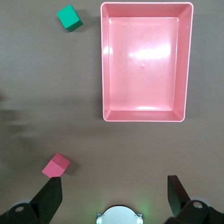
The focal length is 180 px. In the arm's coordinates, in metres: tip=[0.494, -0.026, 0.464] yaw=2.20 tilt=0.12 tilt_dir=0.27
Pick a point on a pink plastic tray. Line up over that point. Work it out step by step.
Pink plastic tray: pixel (104, 70)
Where the gripper would land: (127, 99)
Gap right in the picture ≈ -0.063 m
Gap up in the picture ≈ 0.099 m
Picture right, in the arm's axes = (cos(yaw), sin(yaw)) = (cos(2.20), sin(2.20)) = (-0.589, 0.808)
Picture up, in the arm's axes = (-sin(yaw), cos(yaw)) = (-0.808, -0.589)
Move = gap right × picture right + gap up × picture up = -0.063 × (-0.589, 0.808) + 0.099 × (-0.808, -0.589) = (-0.043, -0.109) m
Target = tip + move = (0.494, -0.026) + (-0.043, -0.109) = (0.451, -0.135) m
Distance to move = √((-0.043)² + (-0.109)²) = 0.117 m
Lined up already (within 0.02 m)? 0.117 ≥ 0.02, so no
